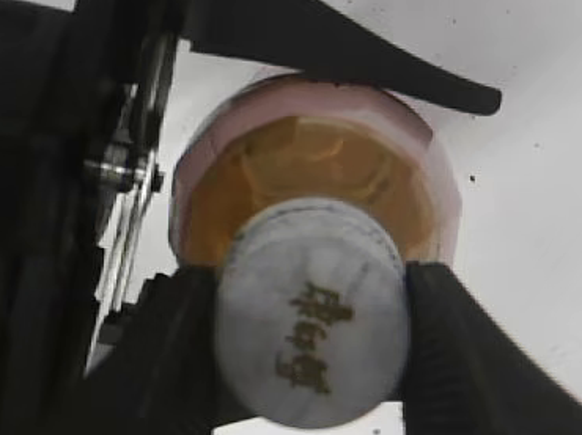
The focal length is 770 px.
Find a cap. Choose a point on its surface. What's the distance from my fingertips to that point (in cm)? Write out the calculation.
Where the fingertips would meet: pixel (314, 324), depth ≈ 12.1 cm
Cap: pixel (313, 333), depth ≈ 9.7 cm
Ahead = object depth - fingertip depth = 9.7 - 12.1 = -2.4 cm
Right of the fingertips ≈ 0.0 cm
Down from the fingertips ≈ -0.4 cm
Total distance = √(ahead² + right² + down²) = √((-2.4)² + 0.0² + (-0.4)²) = 2.4 cm
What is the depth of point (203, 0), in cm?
13.6
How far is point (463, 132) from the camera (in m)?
0.314
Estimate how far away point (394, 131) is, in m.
0.141
